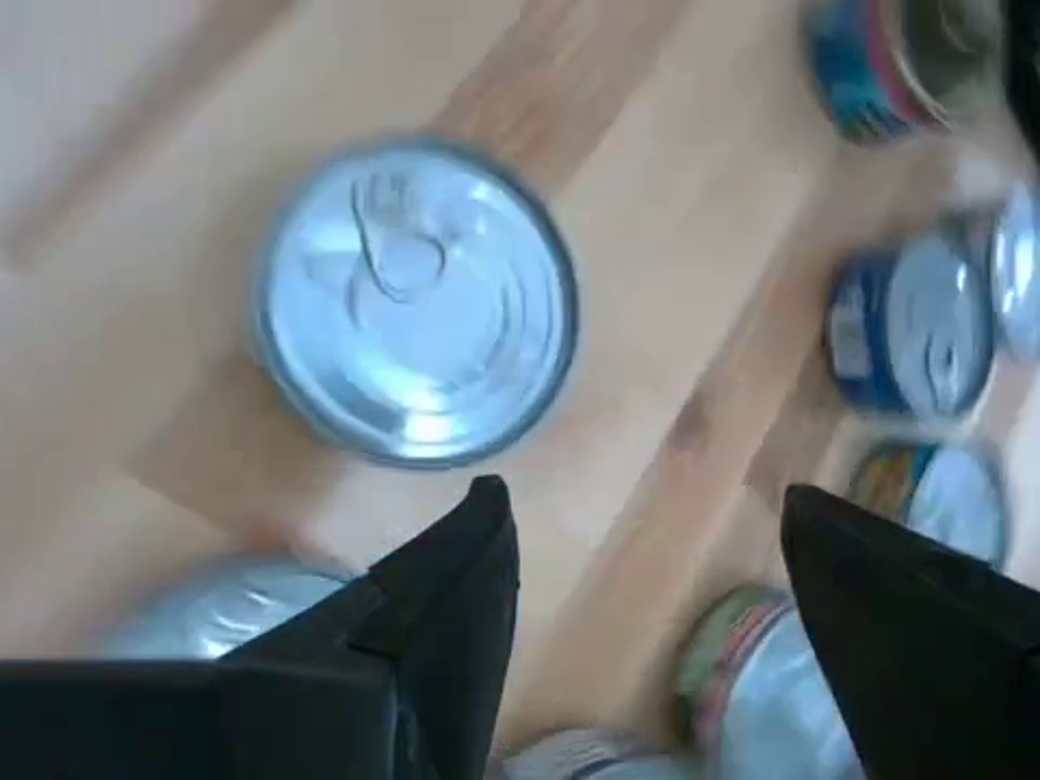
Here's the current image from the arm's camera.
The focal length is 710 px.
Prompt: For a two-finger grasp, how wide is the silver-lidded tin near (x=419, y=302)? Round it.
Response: ~8 centimetres

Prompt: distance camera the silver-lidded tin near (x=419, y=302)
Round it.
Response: ~18 centimetres

